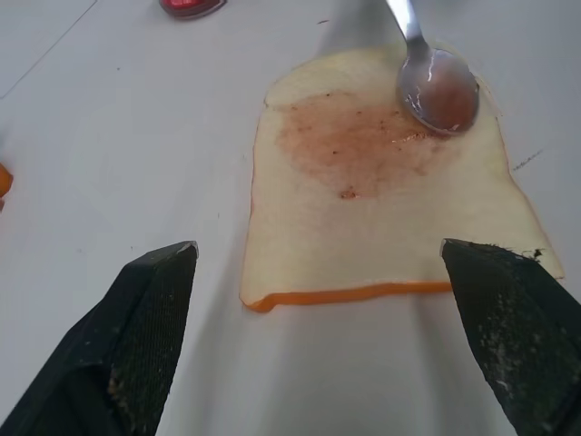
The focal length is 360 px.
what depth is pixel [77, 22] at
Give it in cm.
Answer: 30.5 cm
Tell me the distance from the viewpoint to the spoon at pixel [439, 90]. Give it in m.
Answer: 0.149 m
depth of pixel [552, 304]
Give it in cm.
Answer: 6.4 cm
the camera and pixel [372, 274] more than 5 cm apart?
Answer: Yes
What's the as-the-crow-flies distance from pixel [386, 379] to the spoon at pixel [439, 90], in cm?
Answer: 11.6 cm
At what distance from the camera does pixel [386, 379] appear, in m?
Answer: 0.118 m
